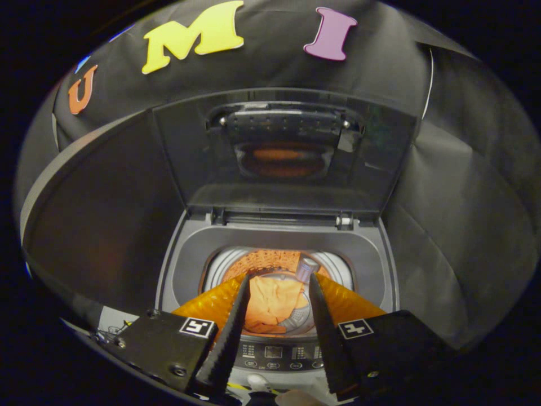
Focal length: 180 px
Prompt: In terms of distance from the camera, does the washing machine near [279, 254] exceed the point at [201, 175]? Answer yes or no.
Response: Yes.

